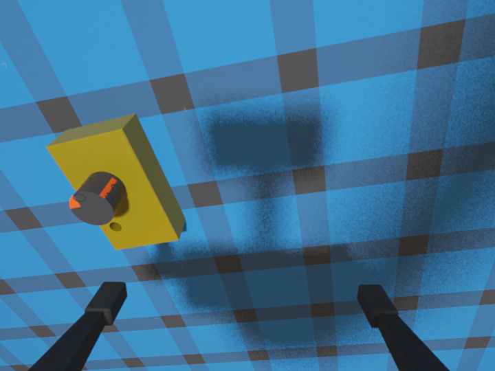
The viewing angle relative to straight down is 35 degrees.
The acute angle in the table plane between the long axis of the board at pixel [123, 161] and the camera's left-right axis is 76 degrees.
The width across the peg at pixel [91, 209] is 0.7 inches.
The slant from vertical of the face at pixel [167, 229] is 89 degrees.
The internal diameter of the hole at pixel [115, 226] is 0.2 inches.
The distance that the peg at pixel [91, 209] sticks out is 0.6 inches.
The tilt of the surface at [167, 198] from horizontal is 90 degrees.
